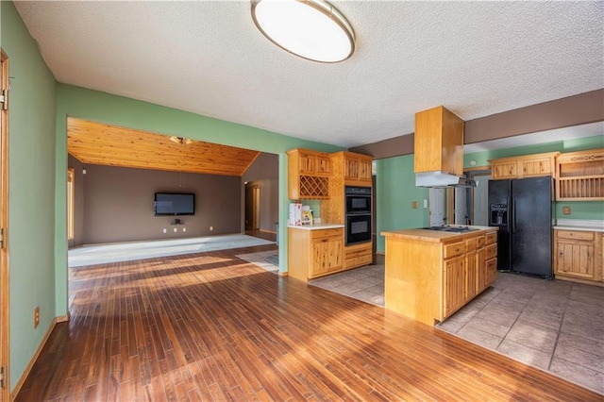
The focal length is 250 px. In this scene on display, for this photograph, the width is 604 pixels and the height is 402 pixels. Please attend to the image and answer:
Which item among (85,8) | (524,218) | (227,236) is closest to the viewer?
(85,8)

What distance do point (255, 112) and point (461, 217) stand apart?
5400 mm

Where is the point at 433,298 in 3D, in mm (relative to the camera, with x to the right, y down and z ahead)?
(1369, 1016, 2604)

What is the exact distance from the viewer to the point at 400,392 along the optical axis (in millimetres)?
1655

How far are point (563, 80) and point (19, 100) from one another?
14.8 feet

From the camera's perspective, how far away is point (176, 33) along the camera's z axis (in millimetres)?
1791

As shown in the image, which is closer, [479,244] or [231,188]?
[479,244]

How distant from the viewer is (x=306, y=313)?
2857 millimetres

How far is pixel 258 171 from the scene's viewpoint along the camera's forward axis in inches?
380

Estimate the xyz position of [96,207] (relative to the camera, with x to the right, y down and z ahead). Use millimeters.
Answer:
(-6056, 181, 7387)

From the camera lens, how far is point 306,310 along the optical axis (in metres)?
2.94

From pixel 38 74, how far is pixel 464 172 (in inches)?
279

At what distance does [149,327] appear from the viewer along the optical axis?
253cm

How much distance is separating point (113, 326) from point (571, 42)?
4.65m

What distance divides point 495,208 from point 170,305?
18.6ft

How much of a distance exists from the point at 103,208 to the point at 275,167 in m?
5.41

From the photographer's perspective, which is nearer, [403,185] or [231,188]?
[403,185]

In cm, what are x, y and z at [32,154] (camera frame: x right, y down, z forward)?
(-211, -37, 196)

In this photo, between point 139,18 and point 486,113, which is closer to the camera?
point 139,18

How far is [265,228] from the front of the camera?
34.8 ft

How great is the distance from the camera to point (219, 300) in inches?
128

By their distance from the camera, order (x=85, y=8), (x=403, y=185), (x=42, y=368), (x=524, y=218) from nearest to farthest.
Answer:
(x=85, y=8) → (x=42, y=368) → (x=524, y=218) → (x=403, y=185)

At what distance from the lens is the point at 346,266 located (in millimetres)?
4555
